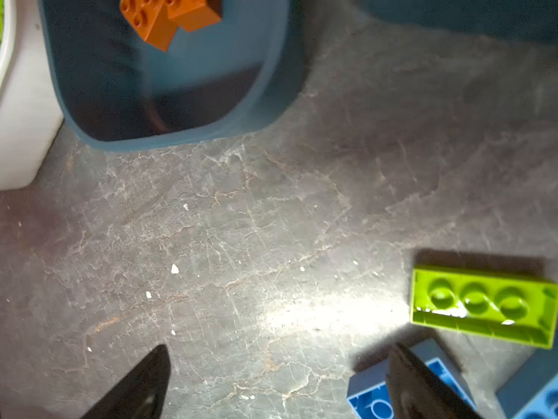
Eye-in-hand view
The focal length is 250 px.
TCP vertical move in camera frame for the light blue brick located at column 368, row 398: down
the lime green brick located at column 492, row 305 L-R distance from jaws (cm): right by 12.1
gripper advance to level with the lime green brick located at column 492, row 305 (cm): 4.0
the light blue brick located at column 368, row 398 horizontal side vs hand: right
